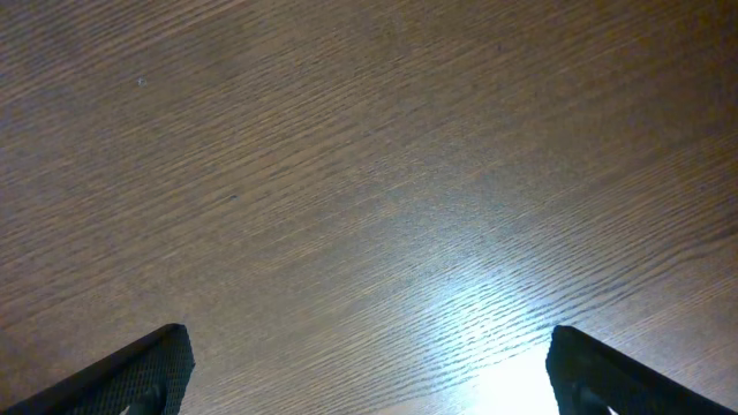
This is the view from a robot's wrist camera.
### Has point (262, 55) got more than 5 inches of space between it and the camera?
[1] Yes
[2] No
1

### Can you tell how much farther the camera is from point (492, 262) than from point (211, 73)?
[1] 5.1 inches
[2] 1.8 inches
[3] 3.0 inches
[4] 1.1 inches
2

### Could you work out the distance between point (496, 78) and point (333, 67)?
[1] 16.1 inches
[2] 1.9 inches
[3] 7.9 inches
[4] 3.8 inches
4

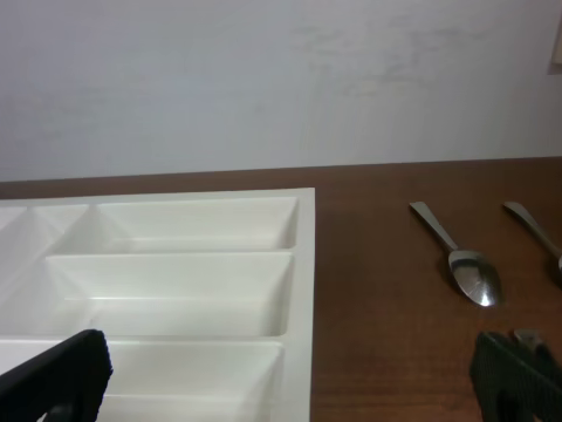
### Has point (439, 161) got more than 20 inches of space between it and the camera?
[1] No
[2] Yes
2

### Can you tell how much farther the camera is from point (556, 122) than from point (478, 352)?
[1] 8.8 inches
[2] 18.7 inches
2

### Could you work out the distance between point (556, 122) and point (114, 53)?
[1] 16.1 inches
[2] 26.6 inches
2

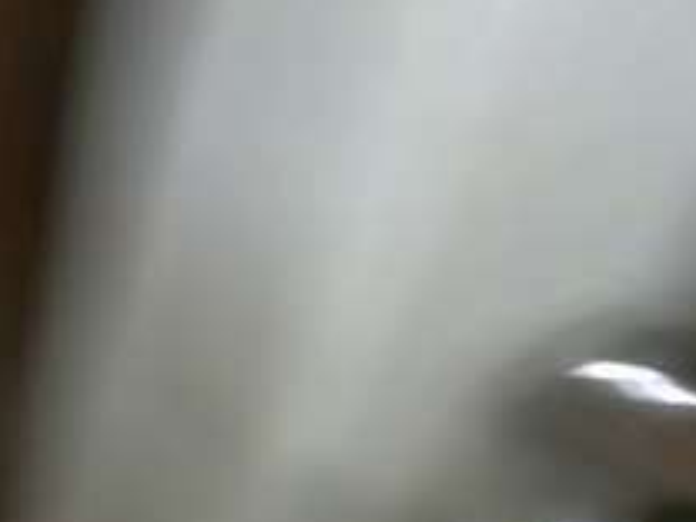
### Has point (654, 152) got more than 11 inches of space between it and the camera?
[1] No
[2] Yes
1

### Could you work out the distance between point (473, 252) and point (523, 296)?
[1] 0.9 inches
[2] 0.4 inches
2

